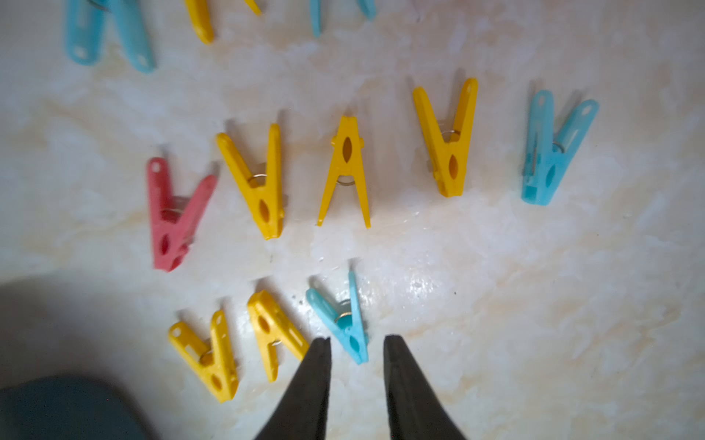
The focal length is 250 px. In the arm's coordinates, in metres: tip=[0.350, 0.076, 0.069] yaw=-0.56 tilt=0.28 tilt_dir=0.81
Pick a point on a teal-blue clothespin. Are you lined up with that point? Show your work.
Teal-blue clothespin: at (343, 324)
Where the gripper would land: (349, 285)
Error right in the picture ≈ -0.003 m
Error up in the picture ≈ -0.021 m
Picture right, in the arm's axes = (cos(yaw), sin(yaw)) = (cos(-0.56), sin(-0.56)) = (0.847, -0.531)
Picture up, in the arm's axes = (-sin(yaw), cos(yaw)) = (0.531, 0.847)
Move = error right · picture right + error up · picture up = -0.003 · (0.847, -0.531) + (-0.021) · (0.531, 0.847) = (-0.014, -0.016) m
Target = tip + move = (0.350, 0.076) + (-0.014, -0.016) = (0.336, 0.060) m
Length of the move = √((-0.014)² + (-0.016)²) = 0.021 m
Lined up (within 0.02 m)? 0.021 ≥ 0.02, so no
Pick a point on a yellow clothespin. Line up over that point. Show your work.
Yellow clothespin: at (449, 153)
Where the gripper would land: (349, 285)
Error right in the picture ≈ 0.051 m
Error up in the picture ≈ 0.075 m
Picture right, in the arm's axes = (cos(yaw), sin(yaw)) = (cos(-0.56), sin(-0.56)) = (0.847, -0.531)
Picture up, in the arm's axes = (-sin(yaw), cos(yaw)) = (0.531, 0.847)
Move = error right · picture right + error up · picture up = 0.051 · (0.847, -0.531) + 0.075 · (0.531, 0.847) = (0.083, 0.036) m
Target = tip + move = (0.350, 0.076) + (0.083, 0.036) = (0.433, 0.112) m
Length of the move = √(0.083² + 0.036²) = 0.090 m
Lined up before moving (within 0.02 m)? 0.090 ≥ 0.02, so no
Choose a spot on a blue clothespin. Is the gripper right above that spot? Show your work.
Blue clothespin: at (549, 153)
Where the gripper would land: (349, 285)
Error right in the picture ≈ 0.106 m
Error up in the picture ≈ 0.075 m
Picture right, in the arm's axes = (cos(yaw), sin(yaw)) = (cos(-0.56), sin(-0.56)) = (0.847, -0.531)
Picture up, in the arm's axes = (-sin(yaw), cos(yaw)) = (0.531, 0.847)
Move = error right · picture right + error up · picture up = 0.106 · (0.847, -0.531) + 0.075 · (0.531, 0.847) = (0.130, 0.007) m
Target = tip + move = (0.350, 0.076) + (0.130, 0.007) = (0.480, 0.083) m
Length of the move = √(0.130² + 0.007²) = 0.130 m
Lined up (within 0.02 m)? 0.130 ≥ 0.02, so no
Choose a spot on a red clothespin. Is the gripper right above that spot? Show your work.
Red clothespin: at (174, 223)
Where the gripper would land: (349, 285)
Error right in the picture ≈ -0.093 m
Error up in the picture ≈ 0.040 m
Picture right, in the arm's axes = (cos(yaw), sin(yaw)) = (cos(-0.56), sin(-0.56)) = (0.847, -0.531)
Picture up, in the arm's axes = (-sin(yaw), cos(yaw)) = (0.531, 0.847)
Move = error right · picture right + error up · picture up = -0.093 · (0.847, -0.531) + 0.040 · (0.531, 0.847) = (-0.058, 0.083) m
Target = tip + move = (0.350, 0.076) + (-0.058, 0.083) = (0.292, 0.159) m
Length of the move = √((-0.058)² + 0.083²) = 0.101 m
Lined up (within 0.02 m)? 0.101 ≥ 0.02, so no
